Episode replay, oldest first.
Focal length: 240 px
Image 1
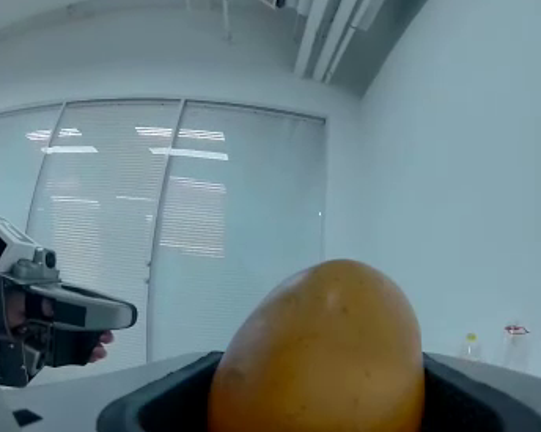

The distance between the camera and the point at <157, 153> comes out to 6 ft.
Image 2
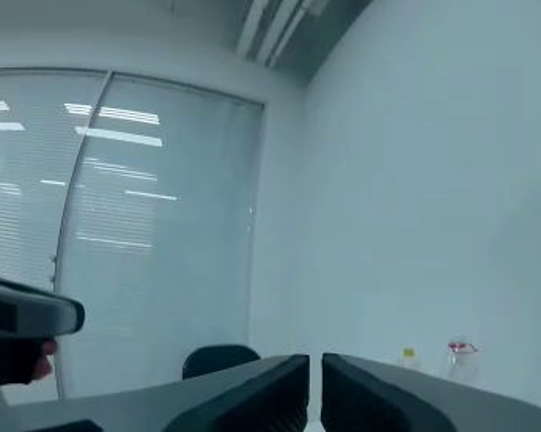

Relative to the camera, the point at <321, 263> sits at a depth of 4 ft.
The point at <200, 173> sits 5 ft from the camera.
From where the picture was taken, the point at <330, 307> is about 3 ft away.
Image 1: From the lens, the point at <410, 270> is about 3 ft away.
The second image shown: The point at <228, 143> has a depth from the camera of 5 ft.
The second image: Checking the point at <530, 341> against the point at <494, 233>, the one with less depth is the point at <530, 341>.
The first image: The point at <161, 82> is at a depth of 6 ft.
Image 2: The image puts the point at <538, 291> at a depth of 1 ft.
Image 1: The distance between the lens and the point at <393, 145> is 4 ft.
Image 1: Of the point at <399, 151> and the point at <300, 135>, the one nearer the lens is the point at <399, 151>.
